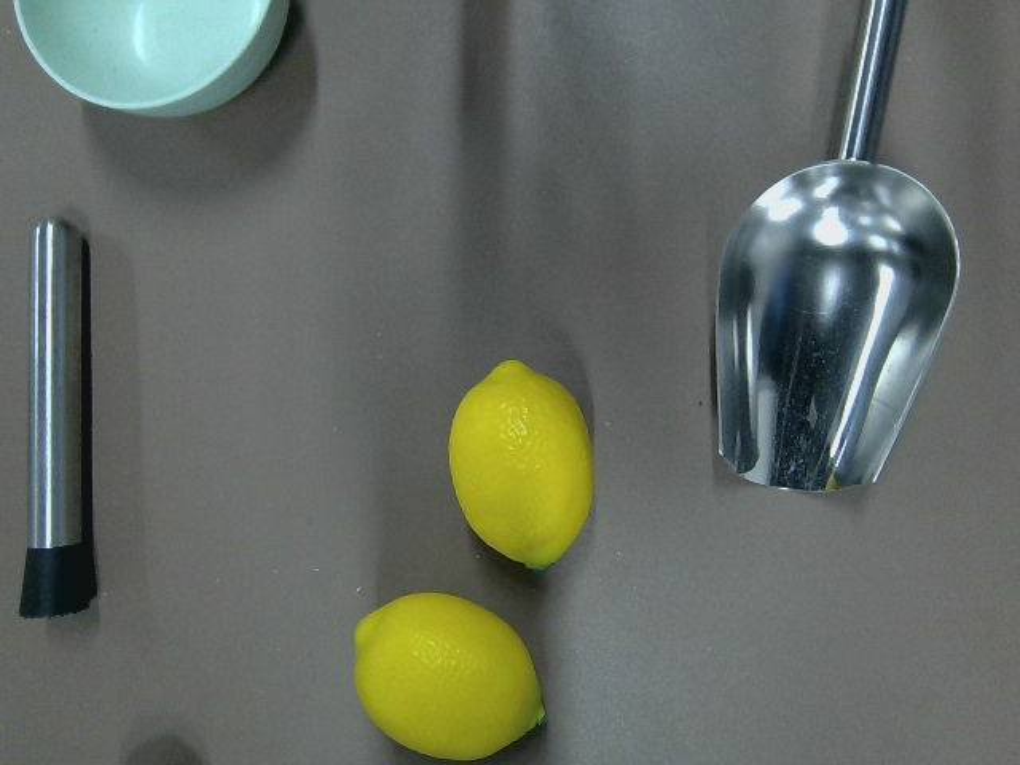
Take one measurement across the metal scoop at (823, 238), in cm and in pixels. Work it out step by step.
Actual span ≈ 9.1 cm
Endpoints: (747, 211), (955, 287)
Span in the image = √((955 - 747)² + (287 - 211)²) = 221 px
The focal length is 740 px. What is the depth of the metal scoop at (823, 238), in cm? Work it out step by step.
Distance = focal length · actual span / span in the image = 740 · 9.1 / 221 = 30.5 cm
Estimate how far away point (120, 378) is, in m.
0.400
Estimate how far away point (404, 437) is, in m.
0.379
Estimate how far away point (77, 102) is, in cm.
40.8
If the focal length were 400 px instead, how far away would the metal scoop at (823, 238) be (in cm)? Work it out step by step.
Distance = focal length · actual span / span in the image = 400 · 9.1 / 221 = 16.5 cm
